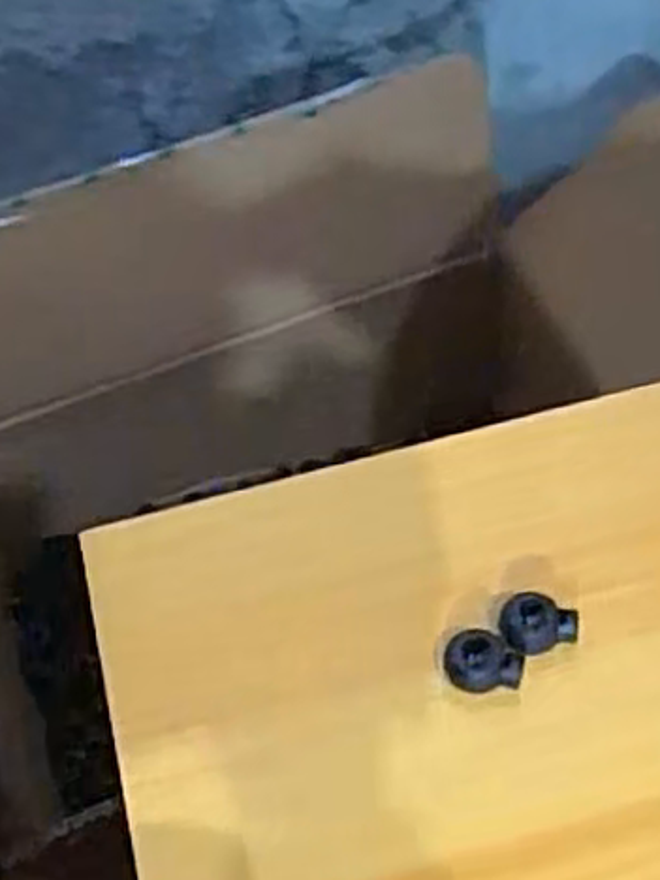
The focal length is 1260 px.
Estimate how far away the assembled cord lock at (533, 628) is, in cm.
36.1
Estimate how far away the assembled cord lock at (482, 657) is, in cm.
35.6
